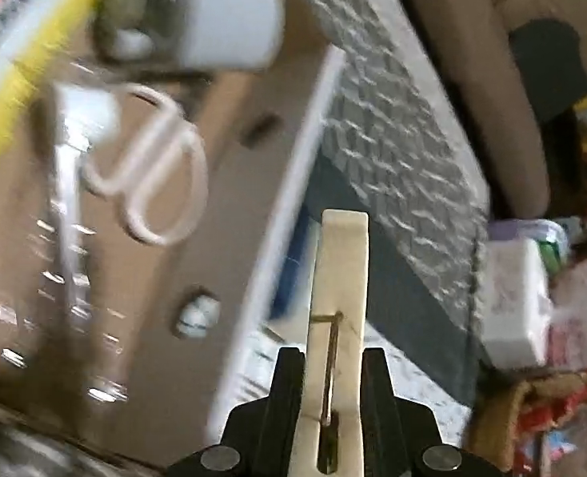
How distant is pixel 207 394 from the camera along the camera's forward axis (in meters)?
0.174

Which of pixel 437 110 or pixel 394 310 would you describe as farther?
pixel 437 110

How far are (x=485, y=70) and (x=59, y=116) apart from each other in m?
1.213

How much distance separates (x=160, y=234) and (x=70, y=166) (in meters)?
0.064

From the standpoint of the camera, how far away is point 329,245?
127 mm

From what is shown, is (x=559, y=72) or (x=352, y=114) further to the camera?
(x=559, y=72)

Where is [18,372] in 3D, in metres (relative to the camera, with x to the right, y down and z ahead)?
(-0.107, 0.051, 0.165)

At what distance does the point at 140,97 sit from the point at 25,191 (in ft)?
0.260

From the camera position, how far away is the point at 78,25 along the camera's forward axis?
20.3cm

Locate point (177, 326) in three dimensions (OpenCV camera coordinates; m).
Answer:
(-0.050, 0.038, 0.205)

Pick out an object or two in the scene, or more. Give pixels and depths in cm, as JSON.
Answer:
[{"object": "cream clip", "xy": [334, 354], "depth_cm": 10.4}, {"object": "red-and-yellow tube", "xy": [14, 18], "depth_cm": 15.9}, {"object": "open box", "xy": [286, 170], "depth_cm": 22.8}, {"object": "looped white hook", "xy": [154, 178], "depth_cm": 22.6}, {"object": "white cylinder", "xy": [206, 22], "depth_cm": 20.1}]

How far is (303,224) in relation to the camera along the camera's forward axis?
0.275m

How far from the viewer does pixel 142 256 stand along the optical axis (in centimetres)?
22.3

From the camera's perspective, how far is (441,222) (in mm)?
590

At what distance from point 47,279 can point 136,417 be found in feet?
0.218

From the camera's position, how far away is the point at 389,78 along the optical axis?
512 mm

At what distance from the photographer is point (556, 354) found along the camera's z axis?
0.636 m

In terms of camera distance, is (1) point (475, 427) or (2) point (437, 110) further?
(2) point (437, 110)
